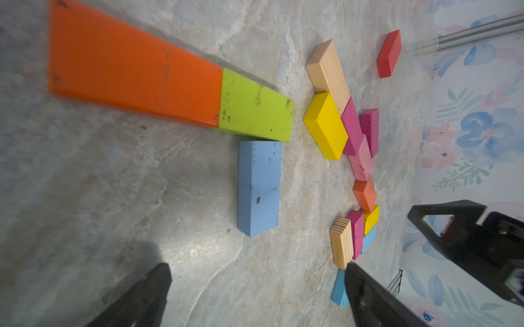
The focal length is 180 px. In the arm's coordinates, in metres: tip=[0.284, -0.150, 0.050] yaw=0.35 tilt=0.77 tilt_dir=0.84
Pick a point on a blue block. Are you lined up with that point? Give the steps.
Blue block: at (259, 186)
Going straight down, the gripper lands at: (222, 241)
Error right in the picture ≈ 0.020 m
Error up in the picture ≈ 0.034 m
Picture right, in the arm's axes = (cos(yaw), sin(yaw)) = (cos(0.35), sin(0.35)) = (0.939, 0.343)
Picture up, in the arm's axes = (-sin(yaw), cos(yaw)) = (-0.343, 0.939)
Move = error right × picture right + error up × picture up = 0.020 × (0.939, 0.343) + 0.034 × (-0.343, 0.939) = (0.007, 0.039) m
Target = tip + move = (0.284, -0.150) + (0.007, 0.039) = (0.291, -0.111) m
Distance to move = √(0.007² + 0.039²) = 0.040 m
Lined up (within 0.02 m)? 0.040 ≥ 0.02, so no
